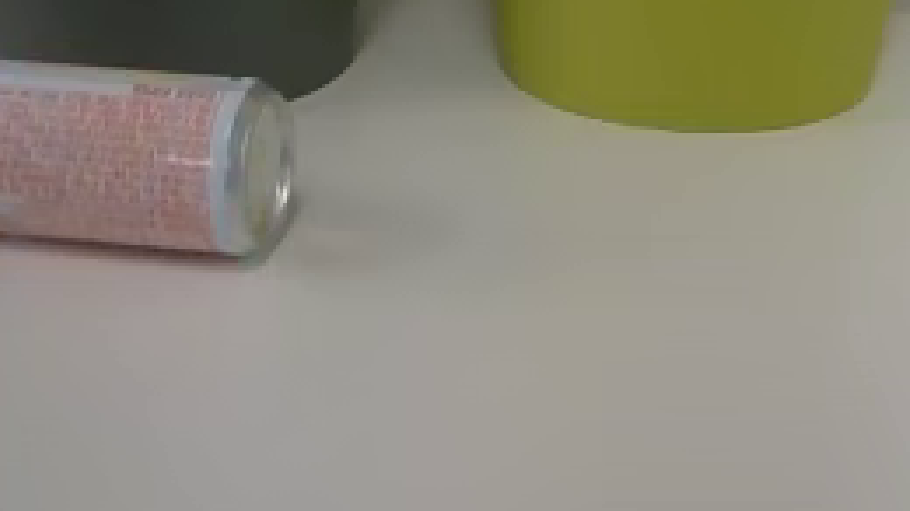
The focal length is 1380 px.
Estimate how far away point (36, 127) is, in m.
0.394
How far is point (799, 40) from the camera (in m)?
0.506
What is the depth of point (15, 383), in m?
0.356
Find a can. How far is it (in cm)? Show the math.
Location: (1, 148)
Endpoints: (46, 235), (62, 68)
Apparent span = √((62 - 46)² + (235 - 68)²) = 168 px
Real span ≈ 5.0 cm
Distance from the camera = focal length · real span / apparent span = 1380 · 5.0 / 168 = 41.1 cm
